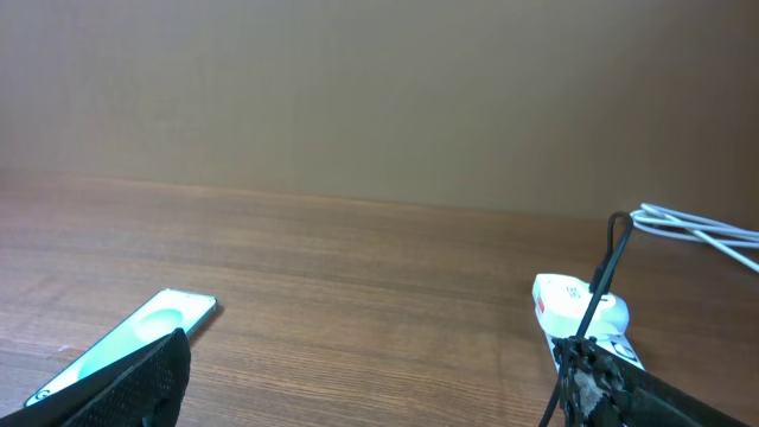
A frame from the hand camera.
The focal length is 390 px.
Operator: For alignment with the phone near (178, 308), would you move the gripper left or right?
Robot: Left, as far as I can tell.
Operator: distance from camera to the phone near (178, 308)?
Robot: The phone near (178, 308) sits about 0.372 m away.
